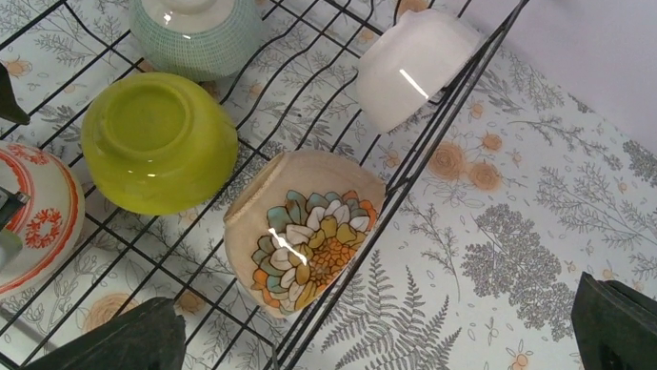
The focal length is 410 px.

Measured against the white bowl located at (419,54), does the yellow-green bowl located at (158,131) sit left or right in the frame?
left
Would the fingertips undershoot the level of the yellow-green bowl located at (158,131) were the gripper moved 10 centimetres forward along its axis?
yes
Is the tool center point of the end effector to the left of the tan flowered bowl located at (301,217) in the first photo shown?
no
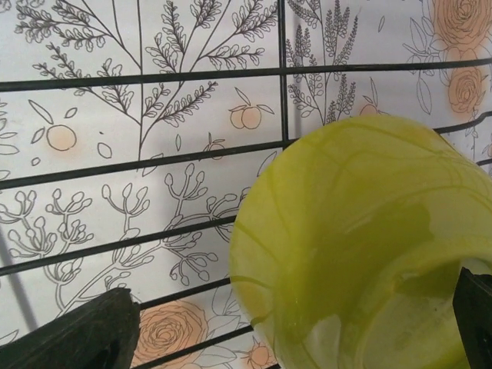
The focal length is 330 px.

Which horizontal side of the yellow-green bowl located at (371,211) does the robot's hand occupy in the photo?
left
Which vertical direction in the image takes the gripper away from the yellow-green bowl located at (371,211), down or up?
down
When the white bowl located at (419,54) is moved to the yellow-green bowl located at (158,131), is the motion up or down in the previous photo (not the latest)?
down
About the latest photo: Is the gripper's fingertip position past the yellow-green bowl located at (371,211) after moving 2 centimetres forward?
yes
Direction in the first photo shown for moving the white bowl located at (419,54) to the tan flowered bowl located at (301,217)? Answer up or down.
down
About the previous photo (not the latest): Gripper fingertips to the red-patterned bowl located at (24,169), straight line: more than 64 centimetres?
no
